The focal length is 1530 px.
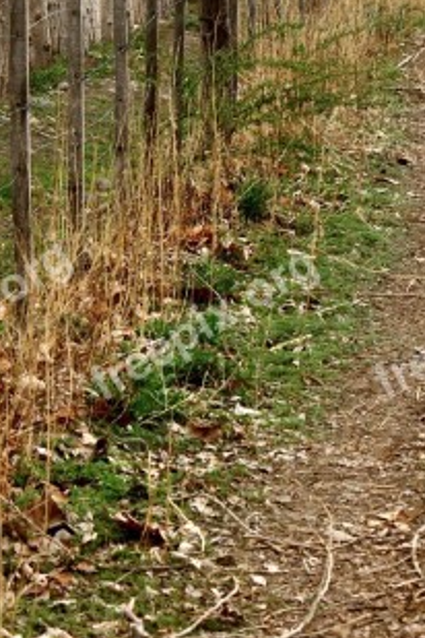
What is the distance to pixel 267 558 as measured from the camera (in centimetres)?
543

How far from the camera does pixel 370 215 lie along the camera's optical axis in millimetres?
9771

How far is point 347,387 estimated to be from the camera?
7.03 metres

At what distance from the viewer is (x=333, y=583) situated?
526cm

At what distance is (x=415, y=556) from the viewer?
535cm

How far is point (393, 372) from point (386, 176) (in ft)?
12.5

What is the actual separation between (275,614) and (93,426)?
4.50ft

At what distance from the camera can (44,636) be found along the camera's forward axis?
15.3 feet

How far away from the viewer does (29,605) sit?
485 cm

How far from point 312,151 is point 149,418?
4509mm

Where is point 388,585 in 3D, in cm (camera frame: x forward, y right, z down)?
(523, 61, 92)

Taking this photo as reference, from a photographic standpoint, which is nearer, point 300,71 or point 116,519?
point 116,519

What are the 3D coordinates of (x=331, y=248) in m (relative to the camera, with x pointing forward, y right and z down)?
(8.89, 0.69, -0.41)

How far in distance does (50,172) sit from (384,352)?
116 inches

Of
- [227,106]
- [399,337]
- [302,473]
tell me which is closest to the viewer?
[302,473]

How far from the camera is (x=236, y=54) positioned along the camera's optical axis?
9.54 meters

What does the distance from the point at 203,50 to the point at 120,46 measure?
6.08 ft

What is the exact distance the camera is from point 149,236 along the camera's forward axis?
727cm

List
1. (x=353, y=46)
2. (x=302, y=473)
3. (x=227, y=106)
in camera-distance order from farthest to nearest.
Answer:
(x=353, y=46), (x=227, y=106), (x=302, y=473)

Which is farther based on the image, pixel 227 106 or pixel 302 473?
pixel 227 106

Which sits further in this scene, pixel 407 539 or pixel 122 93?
pixel 122 93

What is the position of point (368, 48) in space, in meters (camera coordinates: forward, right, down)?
(13.93, 1.40, -2.43)

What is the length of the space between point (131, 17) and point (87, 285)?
413 inches
